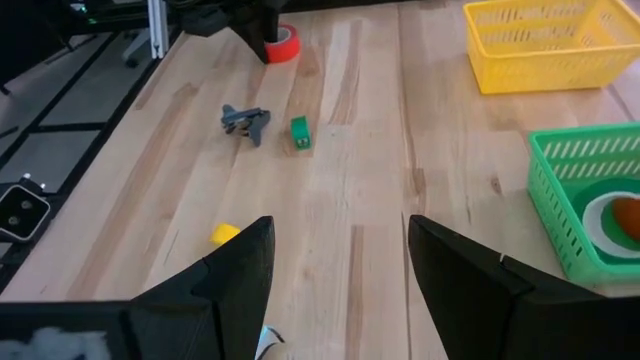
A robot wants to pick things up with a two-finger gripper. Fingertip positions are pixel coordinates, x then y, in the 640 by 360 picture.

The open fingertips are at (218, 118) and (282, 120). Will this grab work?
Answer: Yes

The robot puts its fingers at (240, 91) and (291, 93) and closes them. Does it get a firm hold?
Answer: No

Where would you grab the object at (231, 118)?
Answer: [[216, 126], [276, 122]]

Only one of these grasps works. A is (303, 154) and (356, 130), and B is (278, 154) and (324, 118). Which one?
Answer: B

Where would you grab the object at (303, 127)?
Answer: [[284, 138], [319, 132]]

